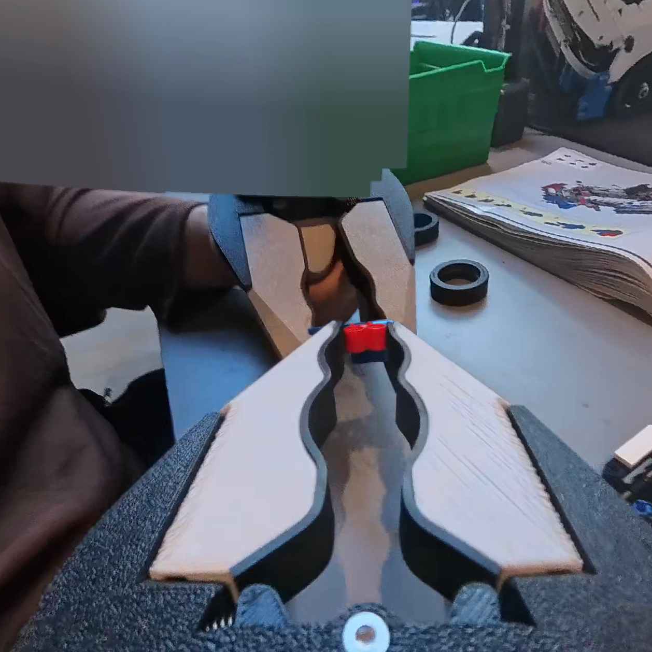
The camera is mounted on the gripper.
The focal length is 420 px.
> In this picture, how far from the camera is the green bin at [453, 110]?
0.445 m
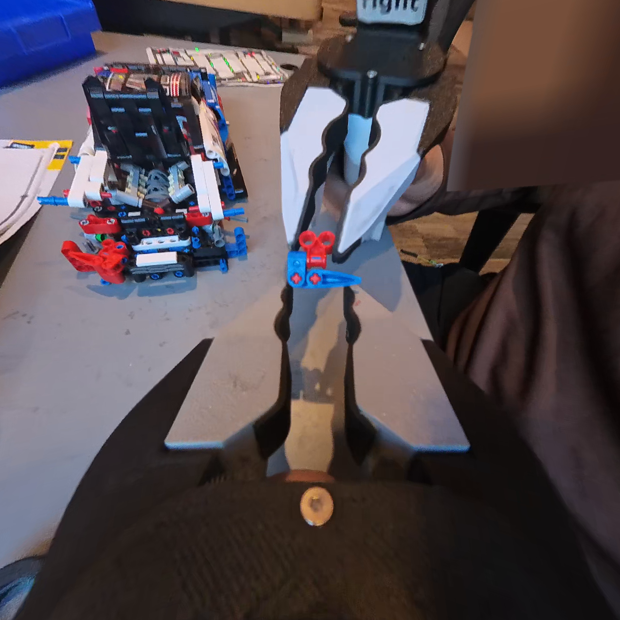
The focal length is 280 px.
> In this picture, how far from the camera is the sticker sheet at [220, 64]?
0.470 m
